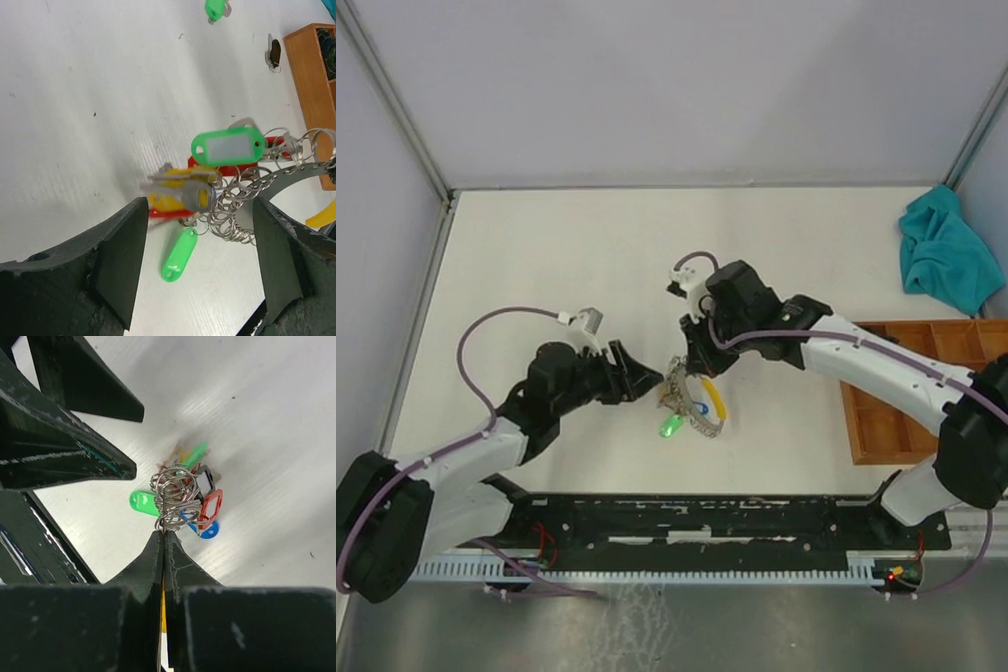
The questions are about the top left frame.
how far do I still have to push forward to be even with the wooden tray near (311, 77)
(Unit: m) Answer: Approximately 0.287 m.
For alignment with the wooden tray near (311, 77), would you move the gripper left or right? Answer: The wooden tray near (311, 77)? right.
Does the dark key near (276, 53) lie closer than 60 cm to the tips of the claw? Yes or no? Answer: Yes.
